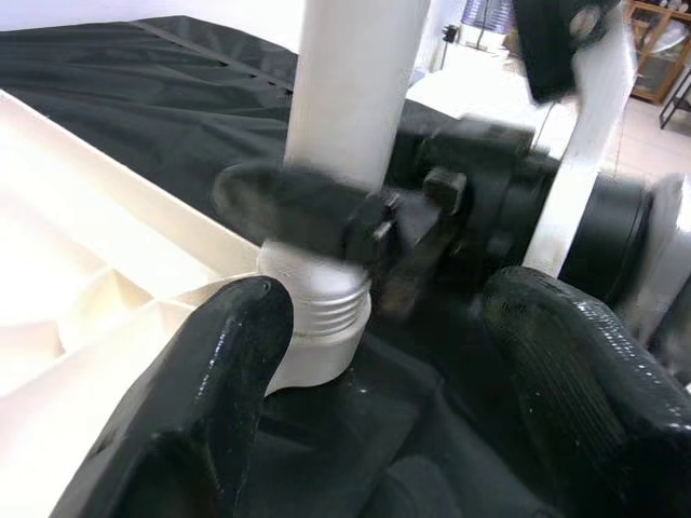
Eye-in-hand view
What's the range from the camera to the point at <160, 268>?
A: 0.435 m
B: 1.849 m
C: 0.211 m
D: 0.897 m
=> C
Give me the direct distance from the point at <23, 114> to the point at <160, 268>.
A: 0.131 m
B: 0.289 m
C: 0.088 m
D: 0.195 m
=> A
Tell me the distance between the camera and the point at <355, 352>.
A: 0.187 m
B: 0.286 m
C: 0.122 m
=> A
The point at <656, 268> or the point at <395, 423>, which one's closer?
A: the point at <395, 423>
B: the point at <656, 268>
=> B
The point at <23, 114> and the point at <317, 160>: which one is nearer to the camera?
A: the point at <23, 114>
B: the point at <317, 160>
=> B
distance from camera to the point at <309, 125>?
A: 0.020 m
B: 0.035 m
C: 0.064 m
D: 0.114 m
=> D
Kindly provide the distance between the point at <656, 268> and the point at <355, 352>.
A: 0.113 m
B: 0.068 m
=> A
